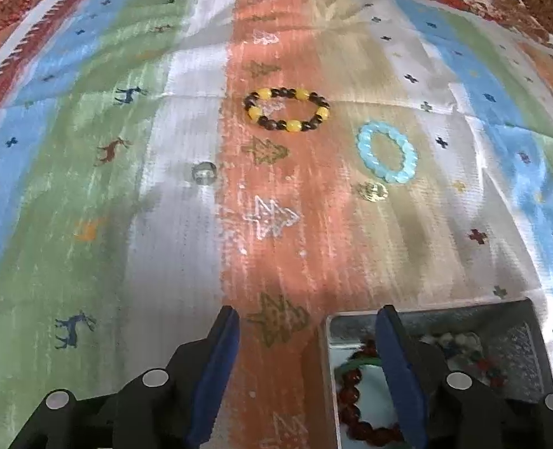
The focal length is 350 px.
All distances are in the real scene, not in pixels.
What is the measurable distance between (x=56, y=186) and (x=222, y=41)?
0.27 metres

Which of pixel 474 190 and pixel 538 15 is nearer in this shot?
pixel 474 190

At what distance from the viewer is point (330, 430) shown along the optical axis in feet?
0.45

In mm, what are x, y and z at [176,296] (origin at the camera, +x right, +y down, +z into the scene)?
(-67, 47, 218)

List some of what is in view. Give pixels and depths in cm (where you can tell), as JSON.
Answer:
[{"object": "metal tin", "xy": [519, 343], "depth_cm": 17.3}, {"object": "yellow-and-black bracelet", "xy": [287, 111]}, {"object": "dark red bead bracelet", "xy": [356, 415]}, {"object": "silver ring", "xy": [204, 170]}, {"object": "striped cloth", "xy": [76, 141], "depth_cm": 28.4}, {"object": "light blue bracelet", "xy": [387, 152]}]

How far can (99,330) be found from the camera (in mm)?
197

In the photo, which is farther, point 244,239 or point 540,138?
point 540,138

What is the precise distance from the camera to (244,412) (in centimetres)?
18.5

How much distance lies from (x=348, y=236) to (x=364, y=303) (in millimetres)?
56

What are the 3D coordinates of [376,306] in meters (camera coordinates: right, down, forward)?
(0.071, 0.059, 0.234)

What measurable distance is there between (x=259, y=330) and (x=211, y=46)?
1.116 ft

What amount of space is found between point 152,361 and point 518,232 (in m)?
0.34

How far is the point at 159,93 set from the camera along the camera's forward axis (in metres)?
0.33

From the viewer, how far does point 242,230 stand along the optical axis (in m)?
0.26

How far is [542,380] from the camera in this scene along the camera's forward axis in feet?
0.47

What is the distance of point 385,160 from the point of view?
1.025ft

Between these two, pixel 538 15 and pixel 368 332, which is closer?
pixel 368 332

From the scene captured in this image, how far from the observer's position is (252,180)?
0.28m
